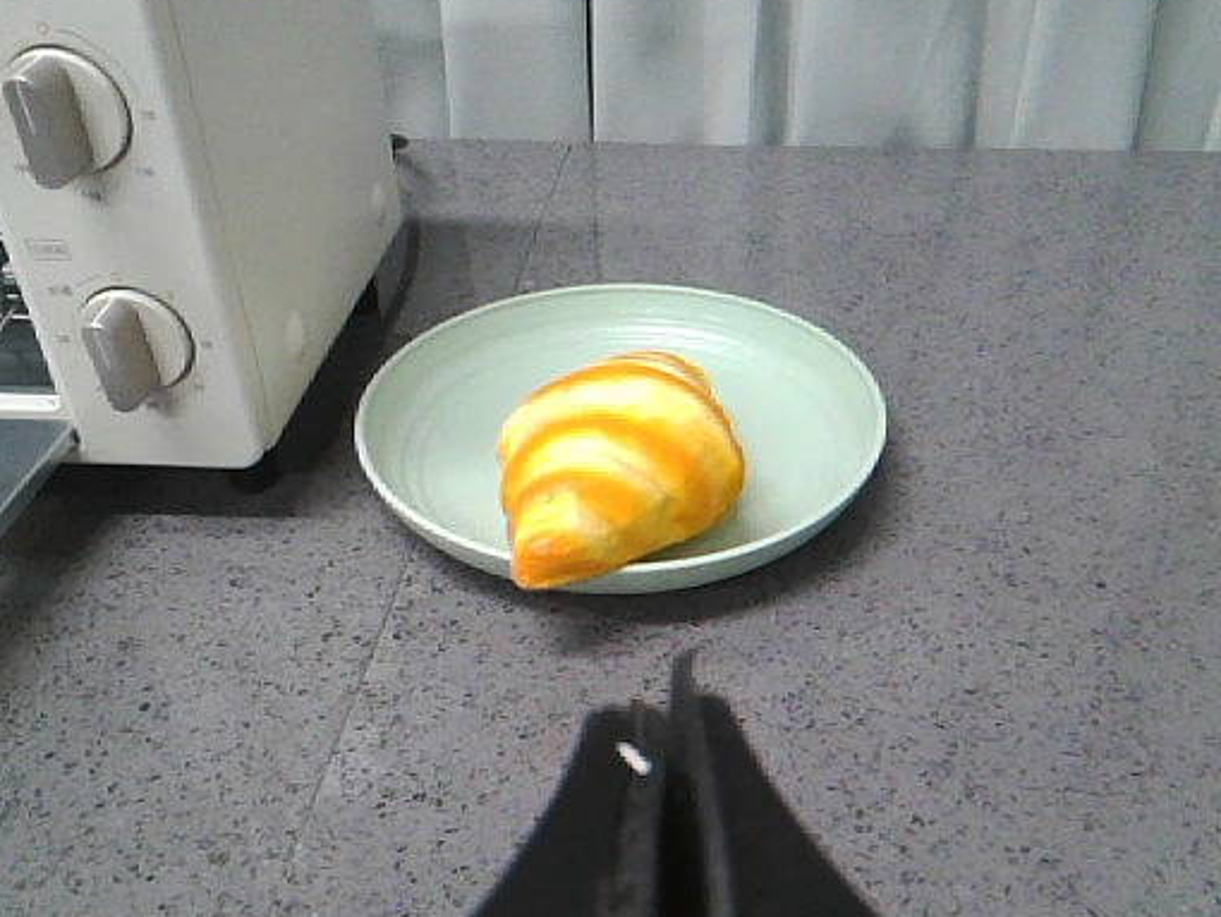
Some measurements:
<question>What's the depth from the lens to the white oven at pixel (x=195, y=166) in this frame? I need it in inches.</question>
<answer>I'd say 13.7in.</answer>
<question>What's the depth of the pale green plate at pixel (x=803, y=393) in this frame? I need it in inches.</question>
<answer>I'd say 18.7in.</answer>
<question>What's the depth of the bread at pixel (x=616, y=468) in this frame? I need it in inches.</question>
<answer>I'd say 14.1in.</answer>
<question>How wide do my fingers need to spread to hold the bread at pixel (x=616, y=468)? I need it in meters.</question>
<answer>It measures about 0.079m.</answer>
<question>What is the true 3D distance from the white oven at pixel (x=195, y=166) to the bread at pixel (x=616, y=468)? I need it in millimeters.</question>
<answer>Close to 152mm.</answer>
